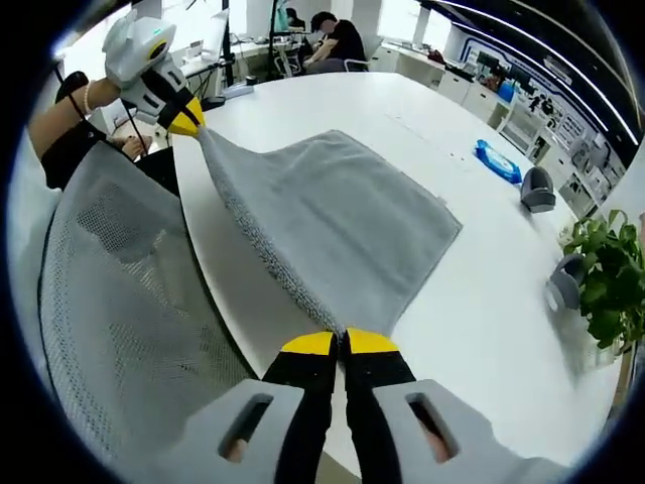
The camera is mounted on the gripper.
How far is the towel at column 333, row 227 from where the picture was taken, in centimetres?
About 29.6 centimetres from the camera.
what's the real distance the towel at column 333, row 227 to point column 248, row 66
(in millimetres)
I'd say 2879 millimetres.
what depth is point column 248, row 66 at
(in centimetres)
Estimated at 190.0 centimetres.
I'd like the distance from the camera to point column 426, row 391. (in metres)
0.051 metres, roughly.
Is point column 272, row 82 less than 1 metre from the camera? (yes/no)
Yes.
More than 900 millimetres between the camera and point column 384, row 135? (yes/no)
No.
